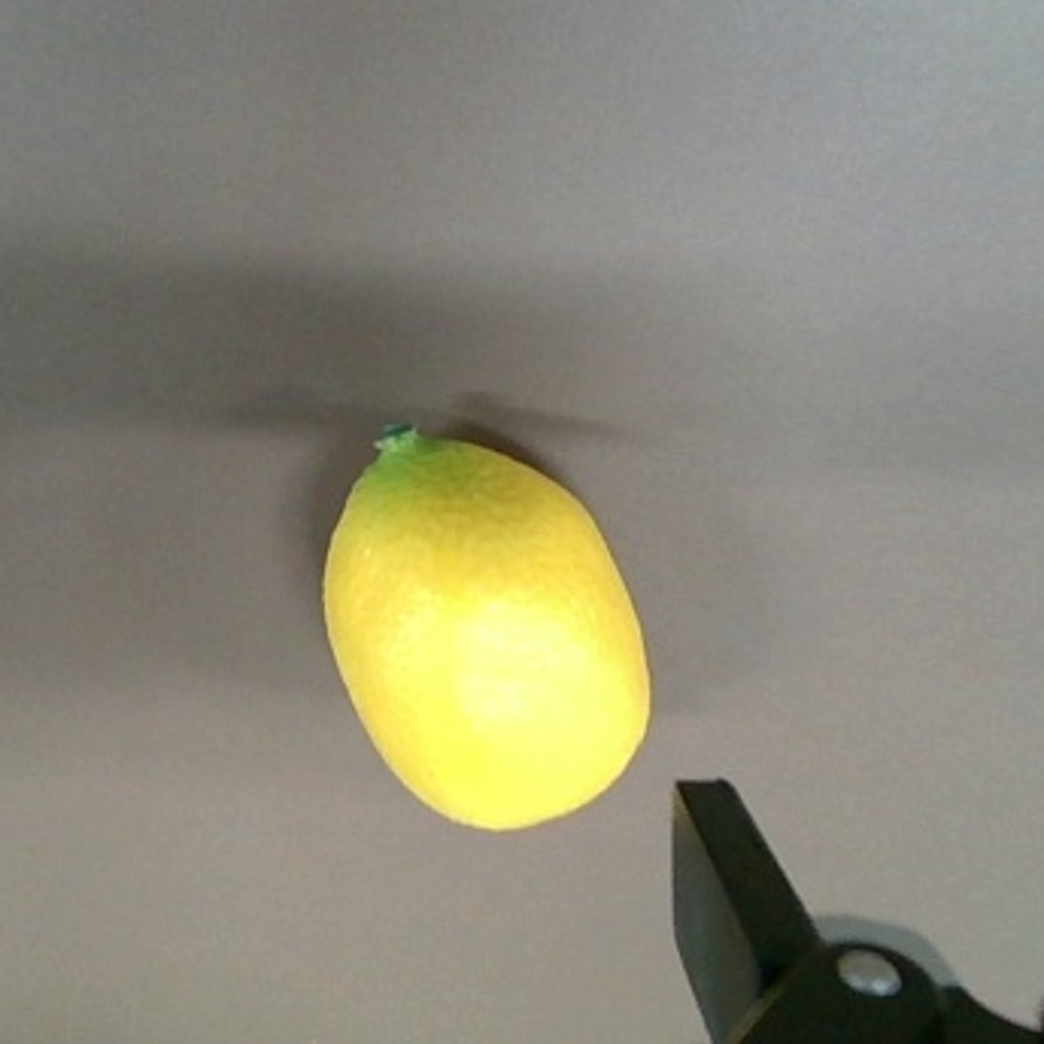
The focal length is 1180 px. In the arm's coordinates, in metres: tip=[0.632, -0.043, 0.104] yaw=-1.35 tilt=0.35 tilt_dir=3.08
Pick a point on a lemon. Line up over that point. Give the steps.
Lemon: at (484, 638)
Going straight down, the gripper lands at: (382, 530)
Error right in the picture ≈ 0.020 m
Error up in the picture ≈ -0.013 m
Picture right, in the arm's axes = (cos(yaw), sin(yaw)) = (cos(-1.35), sin(-1.35)) = (0.219, -0.976)
Picture up, in the arm's axes = (-sin(yaw), cos(yaw)) = (0.976, 0.219)
Move = error right * picture right + error up * picture up = 0.020 * (0.219, -0.976) + (-0.013) * (0.976, 0.219) = (-0.008, -0.022) m
New position = tip + move = (0.632, -0.043) + (-0.008, -0.022) = (0.624, -0.065) m
Distance to move = sqrt((-0.008)^2 + (-0.022)^2) = 0.023 m
Already lined up (within 0.02 m)? 0.023 >= 0.02, so no
